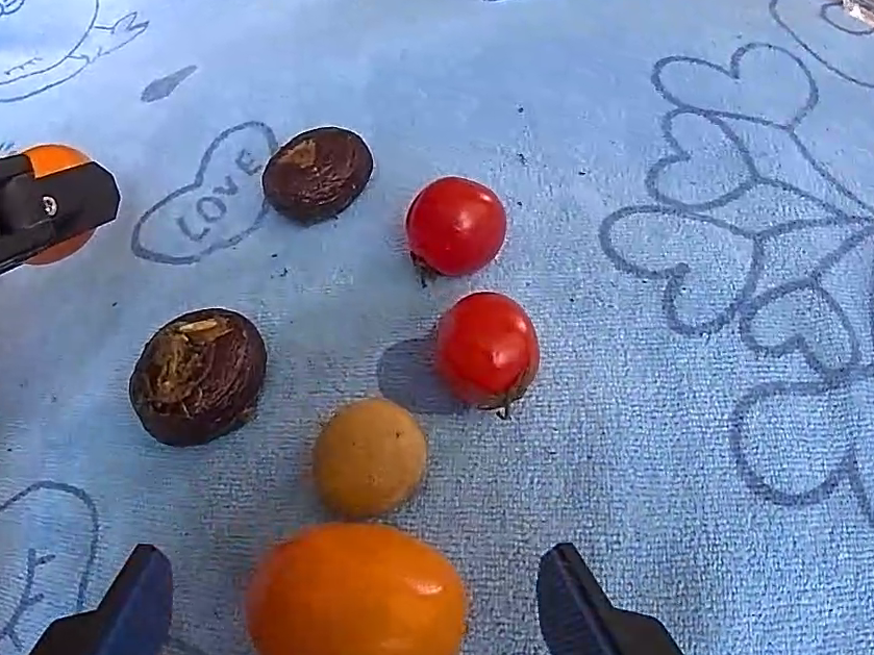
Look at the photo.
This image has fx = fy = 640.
The breadth of the dark fruit at 197,379 is about 41 millimetres.
The z-distance from the camera to the orange at 353,609 is 110 millimetres.
To fit around the tan fruit at 370,449, the fingers should spread 27 millimetres.
